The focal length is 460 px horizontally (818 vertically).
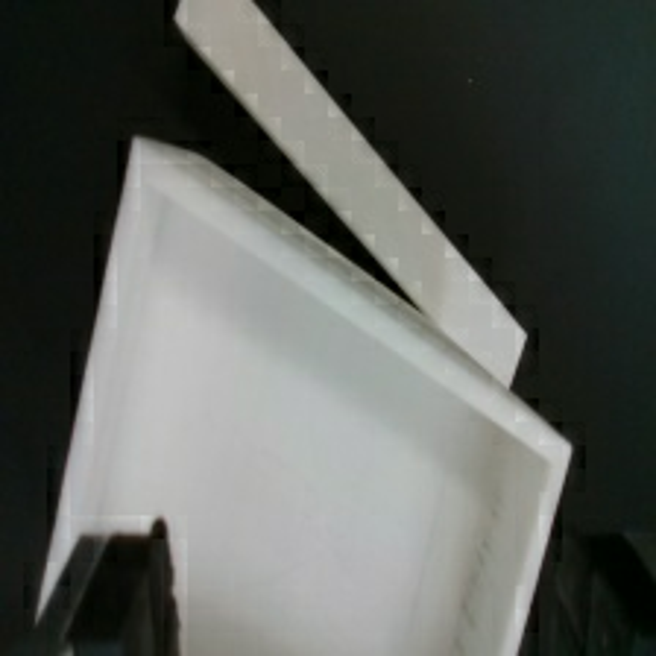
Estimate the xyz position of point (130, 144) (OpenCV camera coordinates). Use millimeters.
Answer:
(-93, -46, 214)

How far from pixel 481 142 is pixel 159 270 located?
0.564 feet

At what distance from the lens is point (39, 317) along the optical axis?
0.704 ft

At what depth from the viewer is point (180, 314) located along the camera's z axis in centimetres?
12.5

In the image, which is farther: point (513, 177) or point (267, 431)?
point (513, 177)

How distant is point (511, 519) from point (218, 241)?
93 mm

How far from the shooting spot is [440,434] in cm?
14.0

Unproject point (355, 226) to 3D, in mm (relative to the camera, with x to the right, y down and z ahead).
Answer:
(10, -24, 203)

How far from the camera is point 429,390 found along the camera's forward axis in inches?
5.43

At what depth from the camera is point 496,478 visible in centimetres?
14.0

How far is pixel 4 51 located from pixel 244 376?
0.159 metres

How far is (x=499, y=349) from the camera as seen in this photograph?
0.709 ft

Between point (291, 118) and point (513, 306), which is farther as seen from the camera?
point (513, 306)

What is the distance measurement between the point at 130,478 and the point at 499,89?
0.649ft

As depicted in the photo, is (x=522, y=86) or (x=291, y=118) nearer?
(x=291, y=118)

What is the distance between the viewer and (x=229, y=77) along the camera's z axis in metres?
0.190

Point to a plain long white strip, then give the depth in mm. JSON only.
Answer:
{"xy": [338, 177], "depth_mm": 199}

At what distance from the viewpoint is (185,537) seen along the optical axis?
13.1 cm
